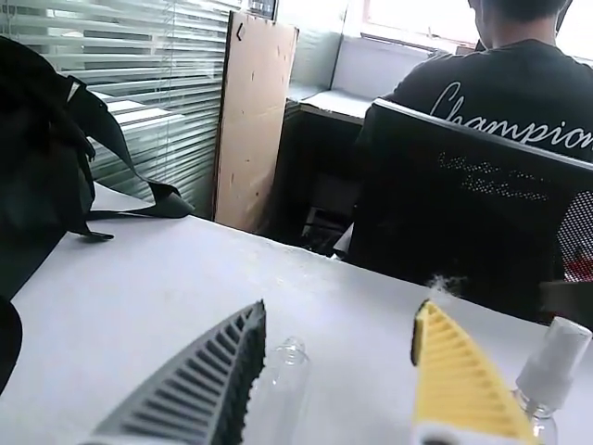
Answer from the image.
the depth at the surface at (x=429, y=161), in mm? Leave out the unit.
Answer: 527
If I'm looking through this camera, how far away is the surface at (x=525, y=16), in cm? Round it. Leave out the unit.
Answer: 67
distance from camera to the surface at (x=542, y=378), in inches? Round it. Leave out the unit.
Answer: 8
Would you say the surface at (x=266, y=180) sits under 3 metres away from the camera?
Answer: Yes.
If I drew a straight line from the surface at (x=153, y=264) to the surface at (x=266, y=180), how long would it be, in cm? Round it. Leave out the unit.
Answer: 99
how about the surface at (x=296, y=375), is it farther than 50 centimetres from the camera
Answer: No.
